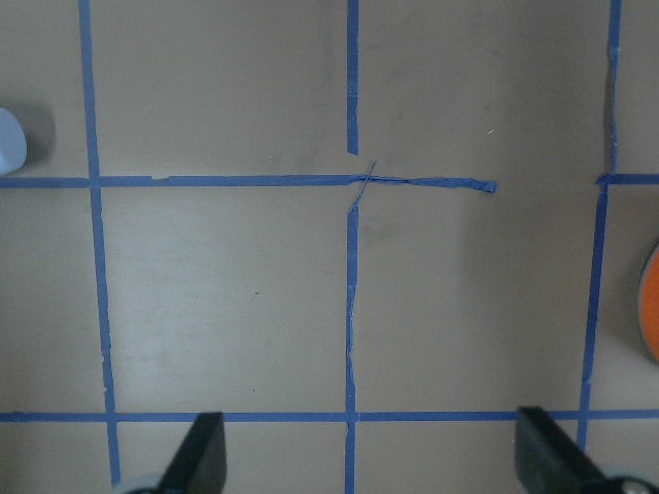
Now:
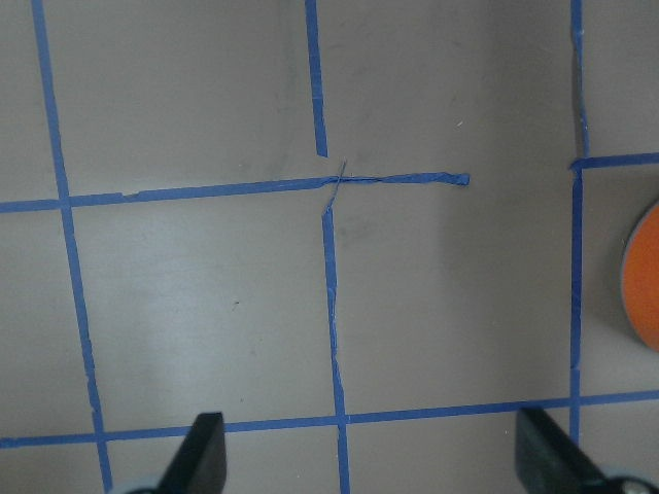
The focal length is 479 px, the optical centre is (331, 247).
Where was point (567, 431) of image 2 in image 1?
[574, 444]
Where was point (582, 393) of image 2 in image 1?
[591, 407]
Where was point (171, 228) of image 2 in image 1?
[197, 215]
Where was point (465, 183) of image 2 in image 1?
[492, 191]
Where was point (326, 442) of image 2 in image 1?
[335, 438]
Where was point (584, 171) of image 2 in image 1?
[610, 187]
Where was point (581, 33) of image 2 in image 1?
[617, 50]
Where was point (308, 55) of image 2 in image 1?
[346, 53]
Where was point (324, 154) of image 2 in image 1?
[355, 152]
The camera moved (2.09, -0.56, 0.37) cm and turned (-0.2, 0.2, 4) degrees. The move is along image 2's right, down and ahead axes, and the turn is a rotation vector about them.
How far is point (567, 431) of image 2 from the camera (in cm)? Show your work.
Same point in image 1: (574, 444)
Lens distortion: small
With the camera's turn undone = (574, 444) rotated by (0.2, -0.2, -4) degrees = (585, 424)
Disparity in x = 585 − 567 = 18 px
Pixels from centre = 585 − 331 = 254 px
Depth = (focal length × move right − pixels from centre × move ahead) ÷ disparity = (479 × 2.09 − 254 × 0.37) ÷ 18 = (1001.11 − 93.98) ÷ 18 = 907.13 ÷ 18 = 50.4 cm
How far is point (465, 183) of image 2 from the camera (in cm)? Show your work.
Same point in image 1: (492, 191)
Lens distortion: small
With the camera's turn undone = (492, 191) rotated by (0.2, -0.2, -4) degrees = (486, 178)
Disparity in x = 486 − 465 = 21 px
Pixels from centre = 486 − 331 = 155 px
Depth = (focal length × move right − pixels from centre × move ahead) ÷ disparity = (479 × 2.09 − 155 × 0.37) ÷ 21 = (1001.11 − 57.35) ÷ 21 = 943.76 ÷ 21 = 44.9 cm
